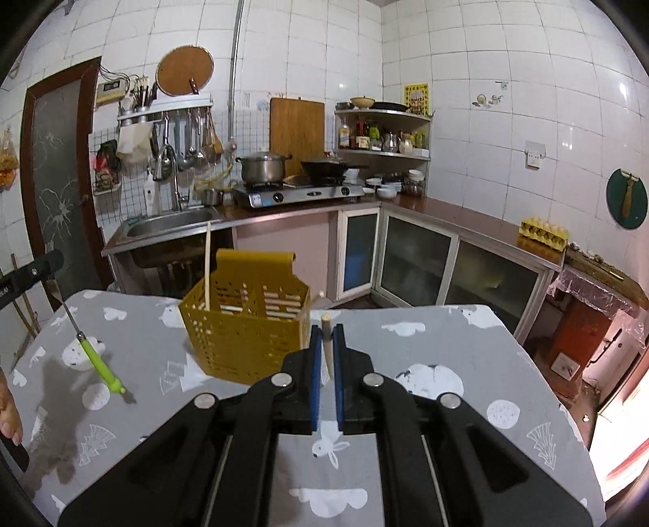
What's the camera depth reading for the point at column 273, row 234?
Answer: 120.8 cm
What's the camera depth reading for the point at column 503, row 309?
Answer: 98.6 cm
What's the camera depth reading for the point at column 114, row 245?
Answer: 76.6 cm
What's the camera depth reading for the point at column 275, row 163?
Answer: 120.5 cm
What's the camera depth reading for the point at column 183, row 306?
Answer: 25.9 cm
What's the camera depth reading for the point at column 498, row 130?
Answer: 115.4 cm
